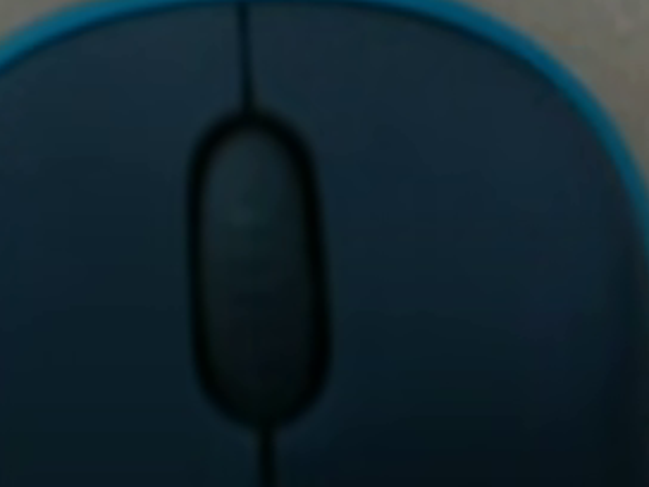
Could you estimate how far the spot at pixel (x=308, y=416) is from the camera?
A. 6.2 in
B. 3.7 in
B.
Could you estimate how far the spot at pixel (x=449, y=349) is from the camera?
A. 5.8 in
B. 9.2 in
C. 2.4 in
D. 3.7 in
D.
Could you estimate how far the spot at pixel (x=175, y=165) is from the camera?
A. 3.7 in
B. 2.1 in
A.
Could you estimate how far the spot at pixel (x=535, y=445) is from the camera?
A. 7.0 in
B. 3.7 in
B.
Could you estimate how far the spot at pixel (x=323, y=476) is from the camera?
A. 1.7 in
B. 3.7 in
B.
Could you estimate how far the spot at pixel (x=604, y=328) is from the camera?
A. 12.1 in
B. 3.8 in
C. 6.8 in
B.
